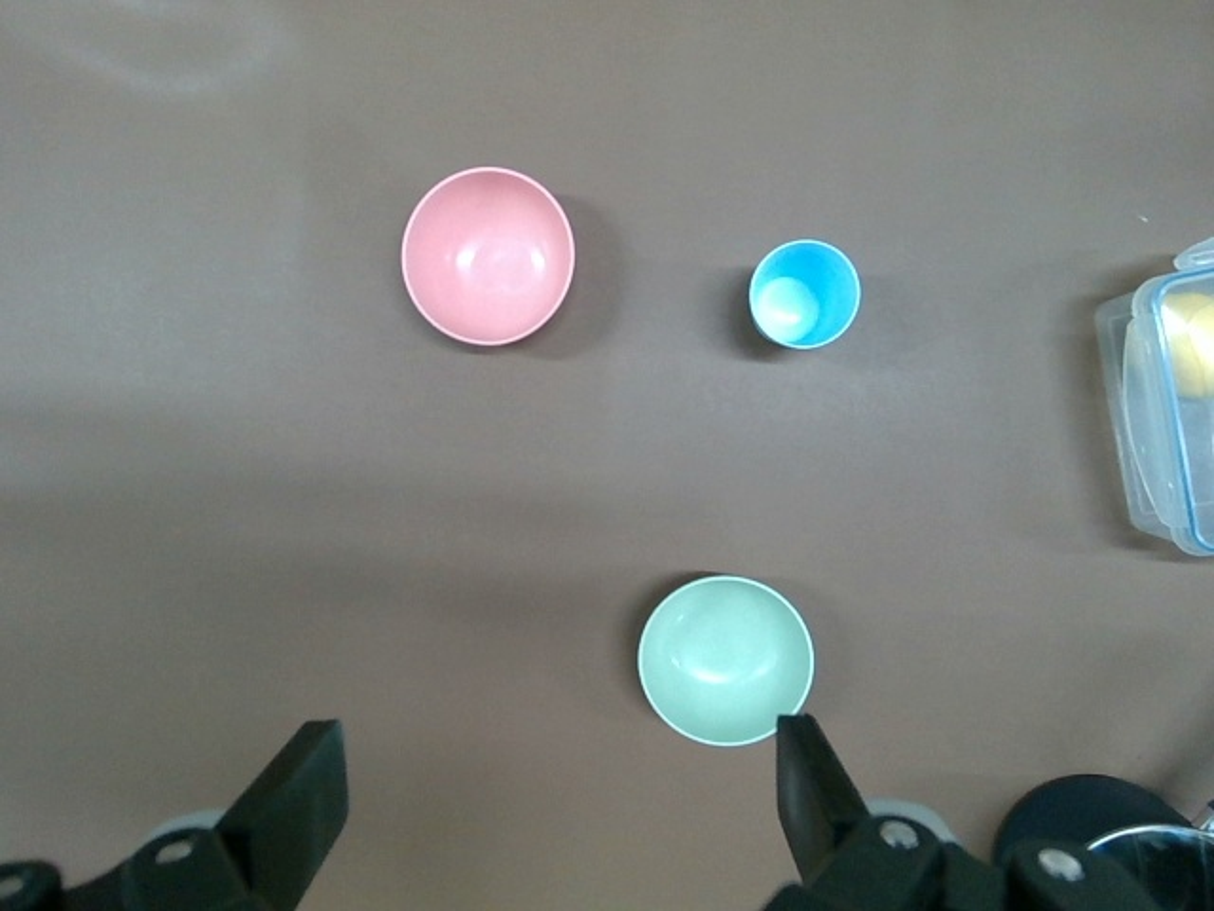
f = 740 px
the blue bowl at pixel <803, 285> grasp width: 0.084 m
